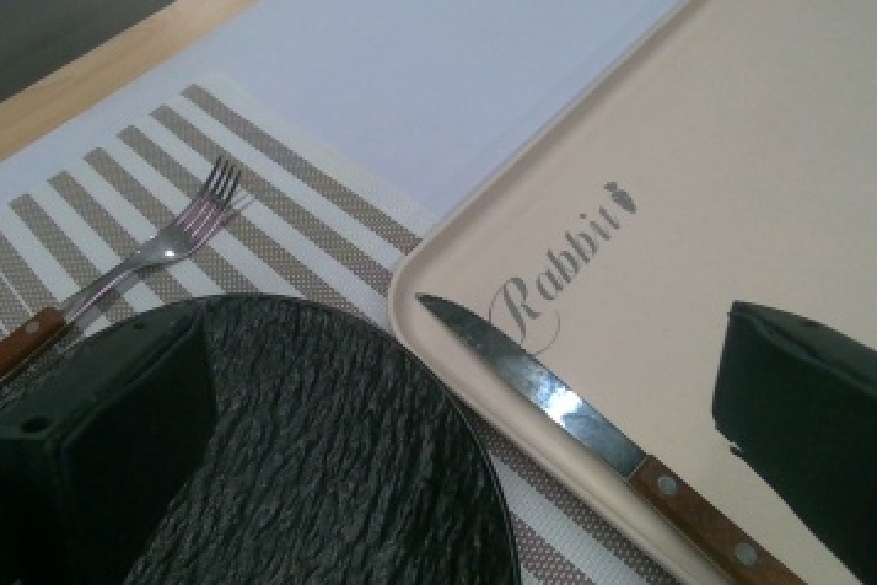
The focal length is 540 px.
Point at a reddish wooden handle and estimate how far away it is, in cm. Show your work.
Position in the image: (721, 539)
Edges: (701, 549), (726, 519)
Size in the image = sqrt((726 - 701)^2 + (549 - 519)^2) = 39 px
Physical size ≈ 1.3 cm
Distance from the camera = focal length * physical size / size in the image = 540 * 1.3 / 39 = 18.0 cm
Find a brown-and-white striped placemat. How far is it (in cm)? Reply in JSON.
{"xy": [325, 229], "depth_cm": 25.9}
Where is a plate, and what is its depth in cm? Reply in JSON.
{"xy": [340, 495], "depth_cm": 18.3}
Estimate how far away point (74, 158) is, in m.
0.304
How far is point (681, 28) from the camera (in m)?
0.308
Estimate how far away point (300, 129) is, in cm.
29.9
